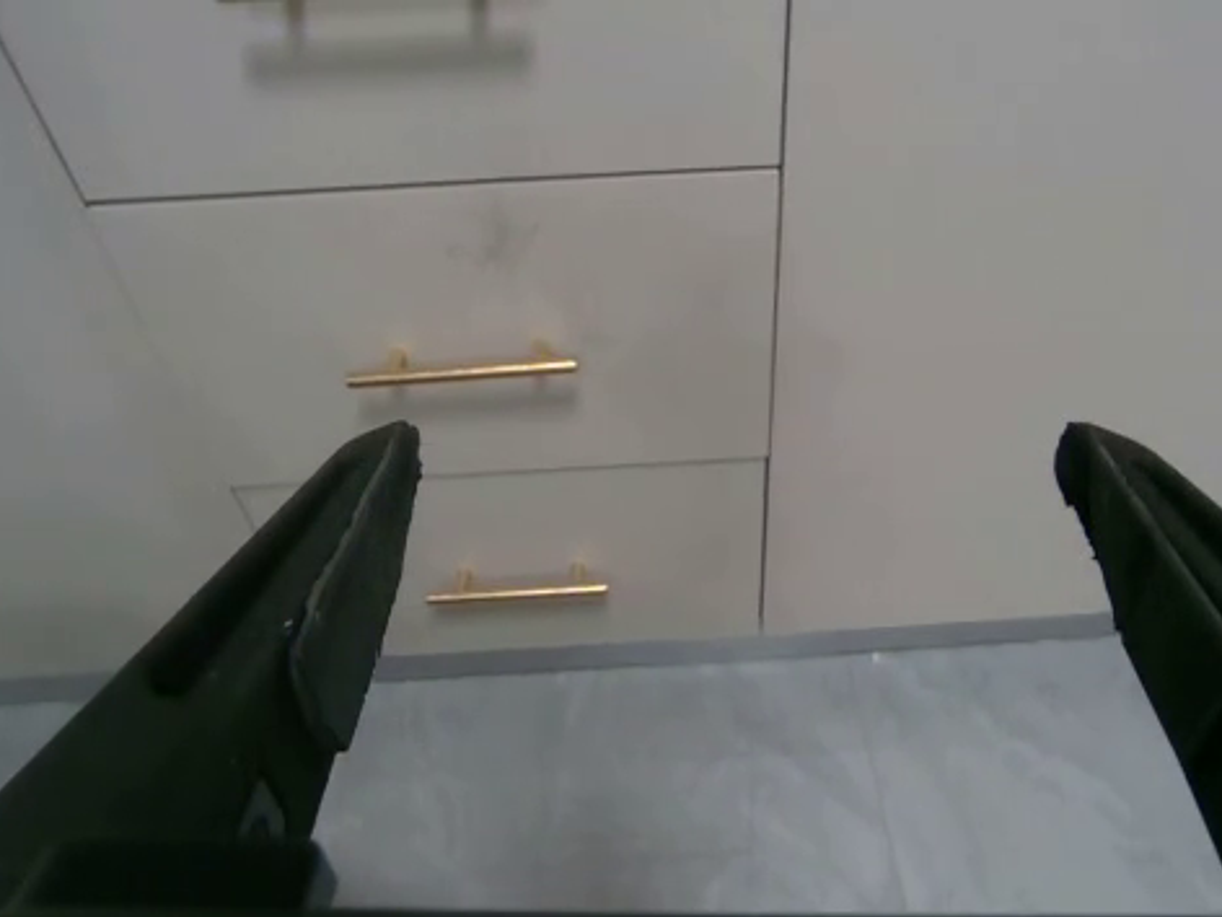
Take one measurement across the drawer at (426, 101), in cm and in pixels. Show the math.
Actual size: about 40.7 cm
Opposite edges: (34, 101), (780, 101)
Size in the image = 780 - 34 = 746 px
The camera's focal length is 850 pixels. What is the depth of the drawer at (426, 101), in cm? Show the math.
Depth = focal length * actual size / size in the image = 850 * 40.7 / 746 = 46.4 cm
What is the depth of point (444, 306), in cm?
55.2
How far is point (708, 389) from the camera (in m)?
0.609
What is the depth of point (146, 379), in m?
0.583
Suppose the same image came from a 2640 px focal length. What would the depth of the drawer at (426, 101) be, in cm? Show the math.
Depth = focal length * actual size / size in the image = 2640 * 40.7 / 746 = 144.0 cm
